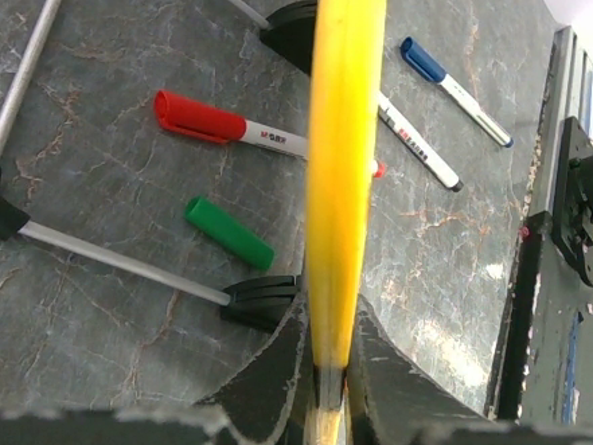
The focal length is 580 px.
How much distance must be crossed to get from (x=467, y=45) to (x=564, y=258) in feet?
0.671

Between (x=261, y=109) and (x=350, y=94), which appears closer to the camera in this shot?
(x=350, y=94)

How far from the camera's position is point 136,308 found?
0.703ft

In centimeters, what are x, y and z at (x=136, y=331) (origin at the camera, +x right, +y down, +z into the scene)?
(-5.7, 3.9, 21.1)

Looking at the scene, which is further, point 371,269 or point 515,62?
point 515,62

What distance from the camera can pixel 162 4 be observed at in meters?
0.267

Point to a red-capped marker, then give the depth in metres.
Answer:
(211, 121), 0.254 metres

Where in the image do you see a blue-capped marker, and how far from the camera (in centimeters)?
[449, 86], 43.0 centimeters

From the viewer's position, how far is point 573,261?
1.621 ft

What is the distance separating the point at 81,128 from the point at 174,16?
7.9 cm

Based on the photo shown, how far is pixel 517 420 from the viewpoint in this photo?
368 mm

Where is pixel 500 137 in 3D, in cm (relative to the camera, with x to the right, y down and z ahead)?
(16.9, -7.0, 47.2)

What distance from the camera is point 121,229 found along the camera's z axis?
0.220m

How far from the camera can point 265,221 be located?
0.889 ft

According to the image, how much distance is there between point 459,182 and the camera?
394mm

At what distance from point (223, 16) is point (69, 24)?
0.084 meters

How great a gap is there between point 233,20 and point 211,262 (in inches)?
5.08

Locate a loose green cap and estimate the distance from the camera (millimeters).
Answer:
[229, 233], 245 millimeters

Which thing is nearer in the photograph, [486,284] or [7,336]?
[7,336]

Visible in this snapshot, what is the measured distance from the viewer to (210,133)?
25.5 cm
